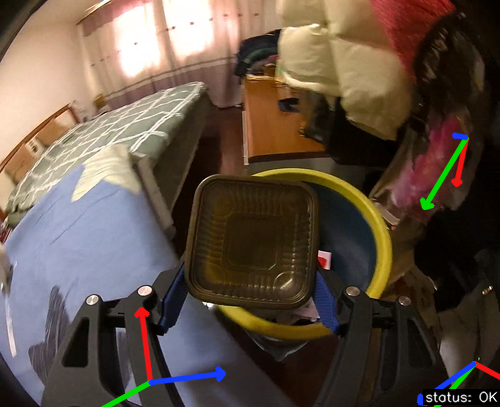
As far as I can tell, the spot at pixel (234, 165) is 64.5 inches from the camera.
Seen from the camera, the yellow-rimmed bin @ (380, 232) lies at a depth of 7.7 inches.
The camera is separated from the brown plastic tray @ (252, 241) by 3.9 inches.
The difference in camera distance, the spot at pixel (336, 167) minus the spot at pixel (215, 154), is -48.3 inches.
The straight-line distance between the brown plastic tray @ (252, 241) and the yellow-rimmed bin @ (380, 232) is 7.4 inches.
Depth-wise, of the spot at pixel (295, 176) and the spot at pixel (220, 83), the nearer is the spot at pixel (295, 176).
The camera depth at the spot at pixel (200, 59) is 82.5 inches.
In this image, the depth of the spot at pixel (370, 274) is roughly 7.4 inches.
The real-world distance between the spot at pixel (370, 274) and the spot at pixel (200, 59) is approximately 117.6 inches.
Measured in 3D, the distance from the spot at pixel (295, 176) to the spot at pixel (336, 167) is 14.5 inches.
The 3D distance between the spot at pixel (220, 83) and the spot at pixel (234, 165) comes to 62.3 inches.
